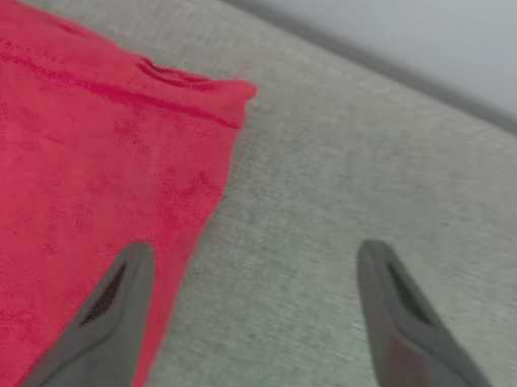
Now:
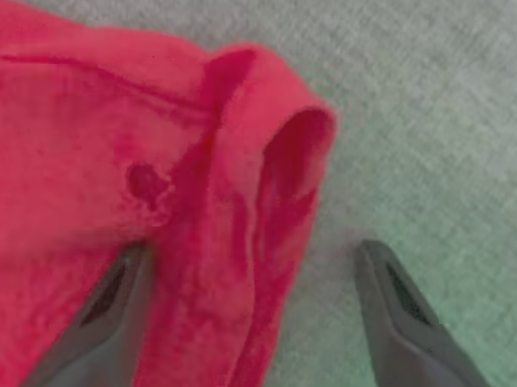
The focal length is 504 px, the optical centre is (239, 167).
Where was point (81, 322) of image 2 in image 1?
on the gripper
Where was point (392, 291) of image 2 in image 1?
on the gripper
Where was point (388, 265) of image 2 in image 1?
on the gripper
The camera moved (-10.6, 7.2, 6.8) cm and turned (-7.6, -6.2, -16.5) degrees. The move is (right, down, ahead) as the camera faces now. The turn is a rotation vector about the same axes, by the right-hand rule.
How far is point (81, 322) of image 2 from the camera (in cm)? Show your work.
Match in image 1: it moves with the camera, so can't triangulate
Estimated depth ~ 7.8 cm
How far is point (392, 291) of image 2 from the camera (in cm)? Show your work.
Match in image 1: it moves with the camera, so can't triangulate
Estimated depth ~ 8.5 cm
